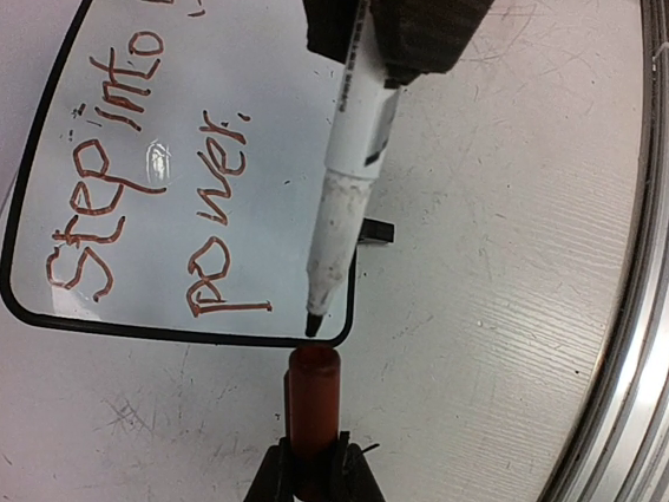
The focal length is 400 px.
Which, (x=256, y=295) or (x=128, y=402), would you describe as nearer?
(x=256, y=295)

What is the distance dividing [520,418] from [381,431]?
10.0 centimetres

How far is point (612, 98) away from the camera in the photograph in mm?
276

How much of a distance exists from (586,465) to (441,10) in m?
0.295

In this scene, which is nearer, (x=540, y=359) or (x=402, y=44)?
(x=402, y=44)

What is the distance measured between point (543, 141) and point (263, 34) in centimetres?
22.6

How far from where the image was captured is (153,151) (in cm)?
18.9

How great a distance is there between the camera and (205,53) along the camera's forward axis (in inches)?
8.40

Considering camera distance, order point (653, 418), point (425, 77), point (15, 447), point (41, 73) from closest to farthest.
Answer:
point (653, 418) < point (425, 77) < point (15, 447) < point (41, 73)

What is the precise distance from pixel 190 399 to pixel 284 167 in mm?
208

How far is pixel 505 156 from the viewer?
0.291 meters

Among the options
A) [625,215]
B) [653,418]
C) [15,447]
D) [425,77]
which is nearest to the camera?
[653,418]

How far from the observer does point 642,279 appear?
0.236 meters

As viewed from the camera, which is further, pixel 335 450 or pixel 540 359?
pixel 540 359

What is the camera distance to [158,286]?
0.602 feet

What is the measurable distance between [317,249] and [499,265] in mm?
236

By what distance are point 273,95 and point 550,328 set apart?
0.812 ft

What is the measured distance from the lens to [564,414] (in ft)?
0.778

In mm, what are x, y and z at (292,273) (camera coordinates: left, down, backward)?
(25, 13, -240)

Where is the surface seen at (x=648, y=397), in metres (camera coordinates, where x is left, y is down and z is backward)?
(-0.224, 0.103, -0.214)

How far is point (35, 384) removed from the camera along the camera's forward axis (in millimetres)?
360

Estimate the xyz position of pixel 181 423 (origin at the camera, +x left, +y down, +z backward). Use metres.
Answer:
(0.130, 0.147, -0.305)

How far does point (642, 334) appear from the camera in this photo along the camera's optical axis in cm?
22.6
